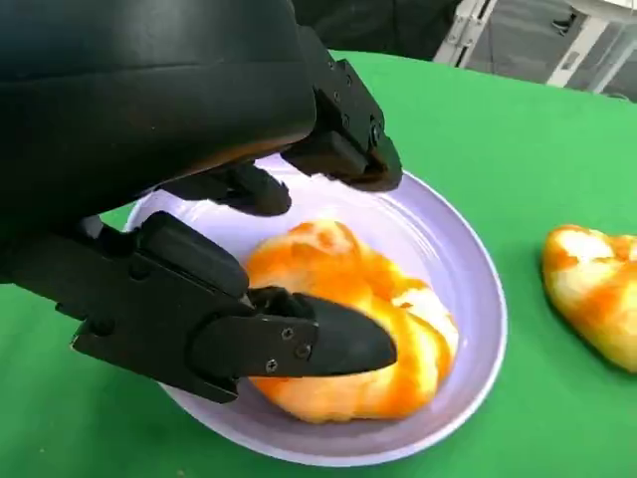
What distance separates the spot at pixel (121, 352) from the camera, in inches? about 3.3 in
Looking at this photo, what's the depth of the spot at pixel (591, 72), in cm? about 270.6 cm
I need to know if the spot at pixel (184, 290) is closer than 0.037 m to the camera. no
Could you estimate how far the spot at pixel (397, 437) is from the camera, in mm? about 157 mm
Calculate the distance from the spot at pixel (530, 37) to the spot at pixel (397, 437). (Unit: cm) about 359.3 cm
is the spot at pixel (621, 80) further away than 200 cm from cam yes
